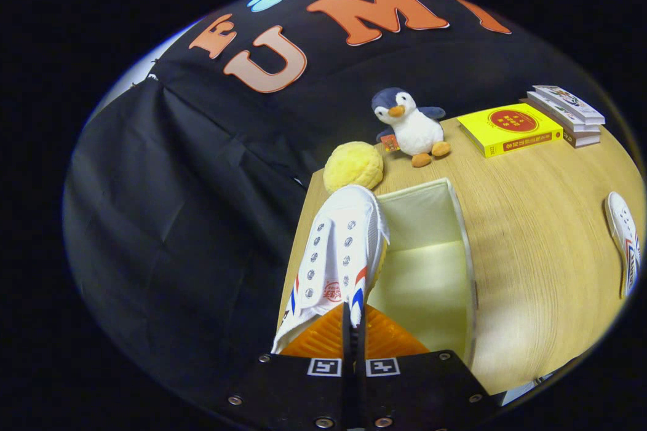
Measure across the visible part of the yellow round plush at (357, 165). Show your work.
Real span ≈ 14.7 cm
Edge pixels: (323, 170), (383, 162)
Span in pixels = √((383 − 323)² + (170 − 162)²) = 61 px
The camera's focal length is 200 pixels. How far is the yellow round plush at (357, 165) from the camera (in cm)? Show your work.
Depth = focal length × real span ÷ span in pixels = 200 × 14.7 ÷ 61 = 48.2 cm
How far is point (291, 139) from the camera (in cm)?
79.9
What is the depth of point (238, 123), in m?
0.693
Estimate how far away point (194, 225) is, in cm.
59.5
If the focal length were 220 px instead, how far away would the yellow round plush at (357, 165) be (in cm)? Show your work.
Depth = focal length × real span ÷ span in pixels = 220 × 14.7 ÷ 61 = 53.0 cm
